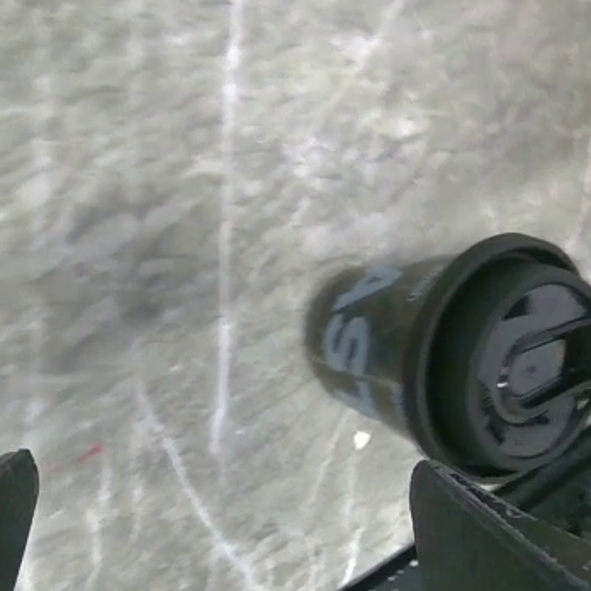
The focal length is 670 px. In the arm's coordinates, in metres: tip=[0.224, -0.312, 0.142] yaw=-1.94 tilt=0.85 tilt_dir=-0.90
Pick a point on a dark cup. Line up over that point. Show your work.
Dark cup: at (478, 350)
Spot straight below the gripper: (68, 387)
Gap right in the image ≈ 0.103 m
Gap up in the image ≈ 0.020 m
Image right, in the arm's axes = (cos(yaw), sin(yaw)) = (cos(-1.94), sin(-1.94)) = (-0.361, -0.933)
Image up, in the arm's axes = (-sin(yaw), cos(yaw)) = (0.933, -0.361)
Move = gap right × image right + gap up × image up = 0.103 × (-0.361, -0.933) + 0.020 × (0.933, -0.361) = (-0.019, -0.103) m
Target = tip + move = (0.224, -0.312) + (-0.019, -0.103) = (0.205, -0.415) m
Distance to move = √((-0.019)² + (-0.103)²) = 0.105 m
Lined up before moving (within 0.02 m)? 0.105 ≥ 0.02, so no
